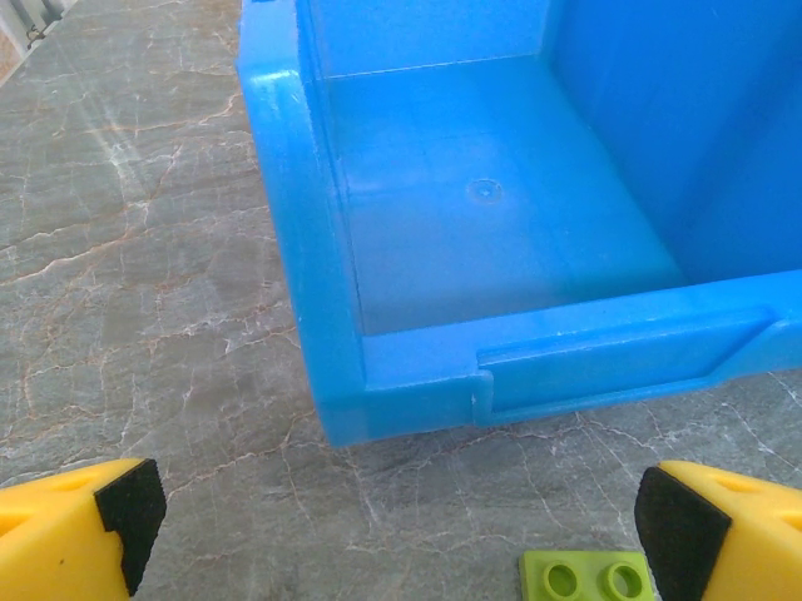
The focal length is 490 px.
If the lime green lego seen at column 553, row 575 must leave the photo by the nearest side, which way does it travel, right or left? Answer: right
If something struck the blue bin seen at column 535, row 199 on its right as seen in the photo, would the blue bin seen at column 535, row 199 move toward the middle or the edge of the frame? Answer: the middle
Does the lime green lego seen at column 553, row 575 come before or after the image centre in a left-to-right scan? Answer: after
